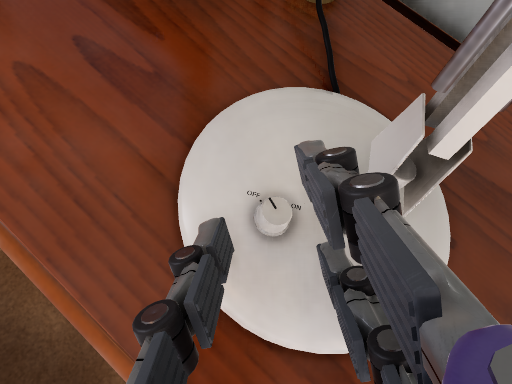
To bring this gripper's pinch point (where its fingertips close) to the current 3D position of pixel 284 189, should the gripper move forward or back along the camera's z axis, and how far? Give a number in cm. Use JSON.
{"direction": "forward", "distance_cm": 7.9}

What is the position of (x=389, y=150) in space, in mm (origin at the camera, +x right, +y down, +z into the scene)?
(74, -23, 176)

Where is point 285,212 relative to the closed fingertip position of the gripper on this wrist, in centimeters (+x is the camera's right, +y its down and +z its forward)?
(1.2, -1.1, 5.5)

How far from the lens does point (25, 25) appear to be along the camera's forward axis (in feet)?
0.942

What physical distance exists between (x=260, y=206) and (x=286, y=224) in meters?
0.020

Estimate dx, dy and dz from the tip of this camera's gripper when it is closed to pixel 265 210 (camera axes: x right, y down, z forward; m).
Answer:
(0.000, -0.012, 0.053)

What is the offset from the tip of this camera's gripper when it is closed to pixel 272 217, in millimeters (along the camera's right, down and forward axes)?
(4, -8, 52)

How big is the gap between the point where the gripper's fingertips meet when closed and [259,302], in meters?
0.067

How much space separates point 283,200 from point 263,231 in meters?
0.024

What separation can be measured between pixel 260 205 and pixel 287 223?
0.024m

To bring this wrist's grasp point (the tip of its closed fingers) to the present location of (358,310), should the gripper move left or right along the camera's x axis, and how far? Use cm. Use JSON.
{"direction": "right", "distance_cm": 3.1}

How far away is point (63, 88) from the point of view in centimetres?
26.8

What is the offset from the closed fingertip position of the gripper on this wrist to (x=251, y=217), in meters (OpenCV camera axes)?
(-0.009, -0.006, 0.069)

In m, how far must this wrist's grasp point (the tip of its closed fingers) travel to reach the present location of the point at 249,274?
0.062

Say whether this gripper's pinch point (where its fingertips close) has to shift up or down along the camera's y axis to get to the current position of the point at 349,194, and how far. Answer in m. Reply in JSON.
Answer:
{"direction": "up", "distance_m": 0.023}

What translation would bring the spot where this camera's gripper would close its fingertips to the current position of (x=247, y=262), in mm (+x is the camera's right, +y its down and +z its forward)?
(-12, 21, 57)

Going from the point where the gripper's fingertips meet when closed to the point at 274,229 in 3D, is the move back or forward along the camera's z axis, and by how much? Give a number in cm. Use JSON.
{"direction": "forward", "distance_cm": 5.5}

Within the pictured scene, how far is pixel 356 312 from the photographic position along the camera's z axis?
116mm

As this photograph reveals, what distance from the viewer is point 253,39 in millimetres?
327

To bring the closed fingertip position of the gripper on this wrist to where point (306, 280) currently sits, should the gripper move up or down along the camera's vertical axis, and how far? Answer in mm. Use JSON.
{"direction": "down", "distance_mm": 33}
